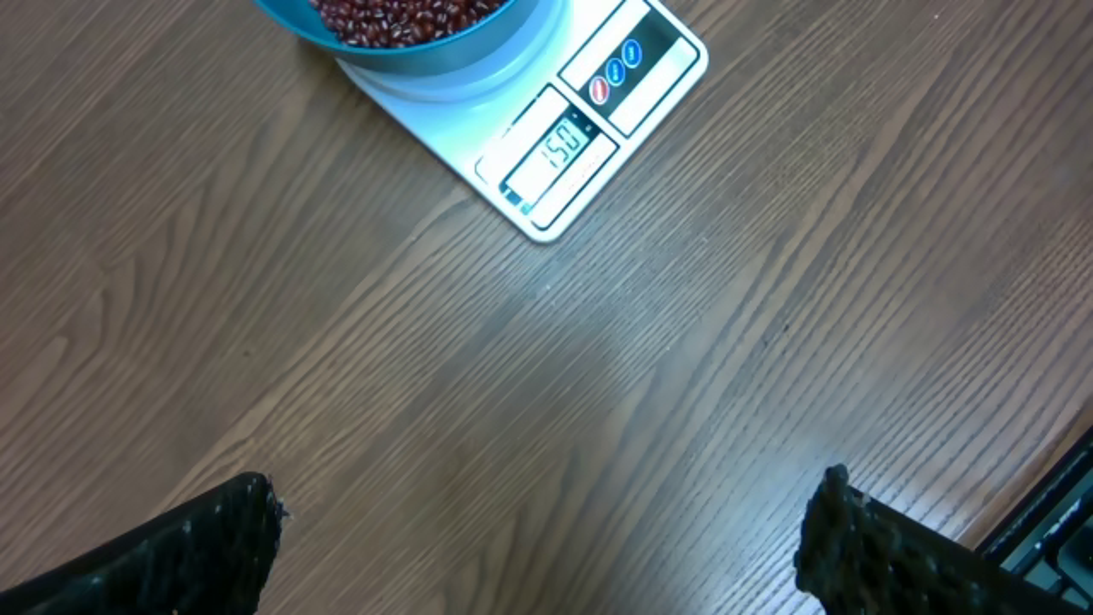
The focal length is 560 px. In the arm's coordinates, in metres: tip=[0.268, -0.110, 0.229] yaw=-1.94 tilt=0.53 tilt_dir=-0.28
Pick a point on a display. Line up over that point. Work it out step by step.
Display: pixel (564, 146)
Spot straight below the gripper: (566, 393)
Gap right in the picture ~ -0.001 m
Gap up in the picture ~ 0.144 m
Picture right, in the arm's axes = (cos(yaw), sin(yaw)) = (cos(-1.94), sin(-1.94)) = (-0.361, -0.933)
Picture up, in the arm's axes = (-sin(yaw), cos(yaw)) = (0.933, -0.361)
Move = gap right * picture right + gap up * picture up = -0.001 * (-0.361, -0.933) + 0.144 * (0.933, -0.361) = (0.135, -0.051) m
New position = tip + move = (0.268, -0.110) + (0.135, -0.051) = (0.403, -0.161) m
Distance to move = sqrt(0.135**2 + (-0.051)**2) = 0.144 m
Lined up to begin with (within 0.02 m)? 0.144 >= 0.02, so no
